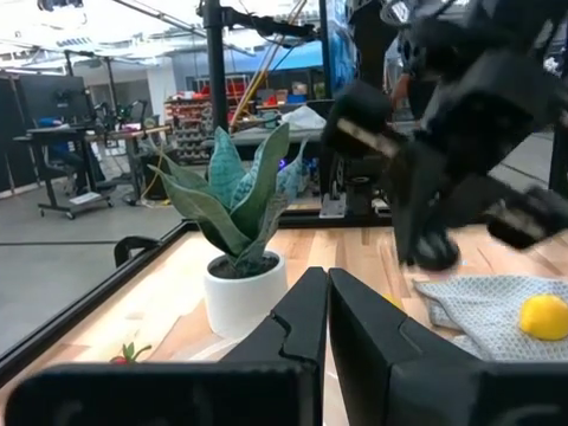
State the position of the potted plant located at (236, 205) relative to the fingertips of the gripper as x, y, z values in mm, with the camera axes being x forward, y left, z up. (286, 66, 32)
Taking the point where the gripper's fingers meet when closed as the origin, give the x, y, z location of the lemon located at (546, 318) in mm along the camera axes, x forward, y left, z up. (244, -228, -75)
